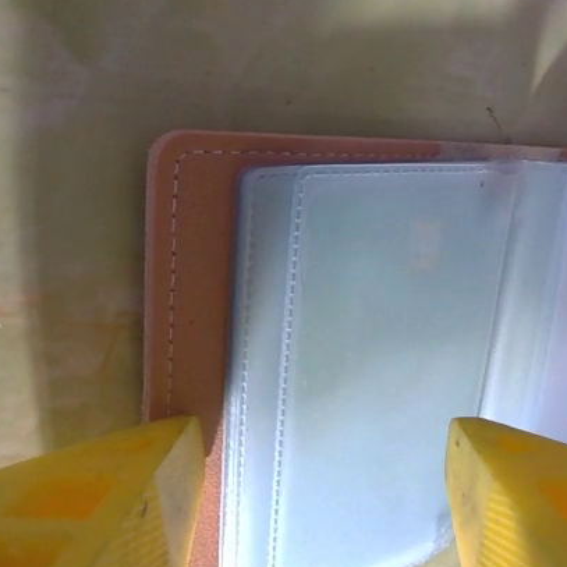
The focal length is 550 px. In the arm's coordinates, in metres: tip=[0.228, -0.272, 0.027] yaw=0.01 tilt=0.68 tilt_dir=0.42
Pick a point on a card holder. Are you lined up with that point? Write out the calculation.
Card holder: pixel (401, 365)
Spot straight below the gripper: (312, 401)
Error right in the image ≈ 0.021 m
Error up in the image ≈ 0.002 m
Image right, in the arm's axes = (cos(yaw), sin(yaw)) = (cos(0.01), sin(0.01)) = (1.000, 0.010)
Image up, in the arm's axes = (-sin(yaw), cos(yaw)) = (-0.010, 1.000)
Move = error right × image right + error up × image up = 0.021 × (1.000, 0.010) + 0.002 × (-0.010, 1.000) = (0.021, 0.002) m
Goal = tip + move = (0.228, -0.272) + (0.021, 0.002) = (0.249, -0.270) m
Distance to move = √(0.021² + 0.002²) = 0.021 m
Lined up (within 0.02 m)? 0.021 ≥ 0.02, so no
